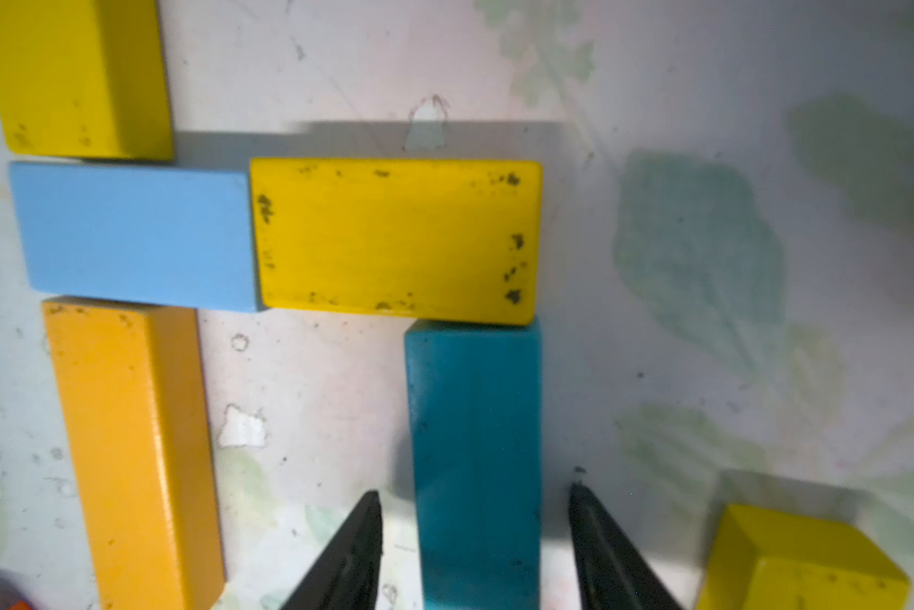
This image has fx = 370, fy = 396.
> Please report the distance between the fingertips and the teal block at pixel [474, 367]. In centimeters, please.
4.1 cm
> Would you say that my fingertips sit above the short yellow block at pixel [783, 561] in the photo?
yes
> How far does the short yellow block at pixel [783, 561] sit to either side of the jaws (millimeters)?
67 mm to the right
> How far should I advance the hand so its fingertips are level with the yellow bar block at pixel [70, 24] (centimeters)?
2.7 cm
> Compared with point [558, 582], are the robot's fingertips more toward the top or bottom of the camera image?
top
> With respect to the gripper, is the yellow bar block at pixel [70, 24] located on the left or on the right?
left
